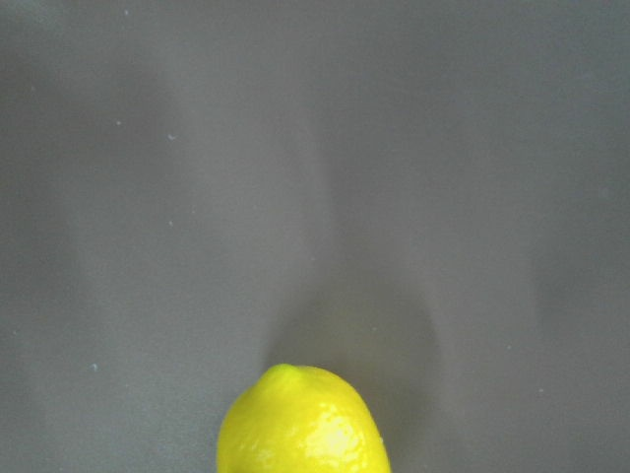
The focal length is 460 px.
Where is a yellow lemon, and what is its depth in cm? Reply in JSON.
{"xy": [300, 421], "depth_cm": 15.6}
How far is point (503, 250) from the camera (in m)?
0.185
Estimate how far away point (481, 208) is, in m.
0.184
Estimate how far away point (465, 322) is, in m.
0.191
